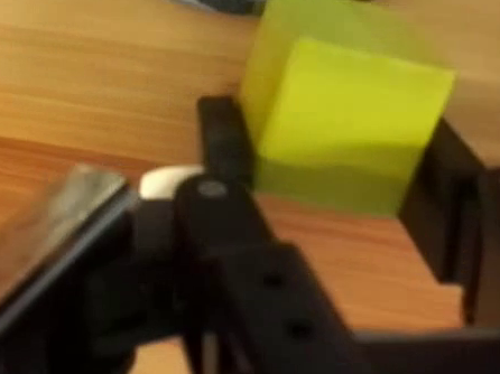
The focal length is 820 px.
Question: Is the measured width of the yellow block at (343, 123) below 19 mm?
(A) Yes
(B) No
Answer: (B)

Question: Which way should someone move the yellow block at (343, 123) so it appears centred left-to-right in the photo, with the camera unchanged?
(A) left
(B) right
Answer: (A)

